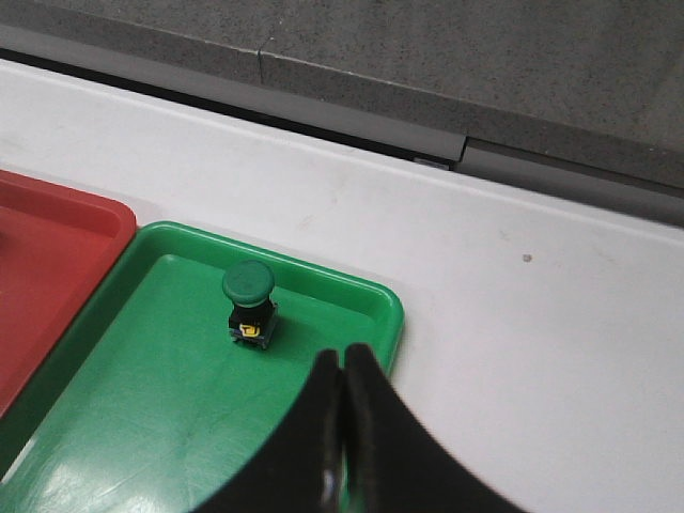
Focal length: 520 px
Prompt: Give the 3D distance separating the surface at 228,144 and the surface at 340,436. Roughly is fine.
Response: They're about 0.54 m apart.

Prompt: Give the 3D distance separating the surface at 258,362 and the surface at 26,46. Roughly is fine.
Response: They're about 0.50 m apart.

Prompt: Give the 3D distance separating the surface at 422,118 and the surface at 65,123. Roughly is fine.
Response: They're about 0.40 m apart.

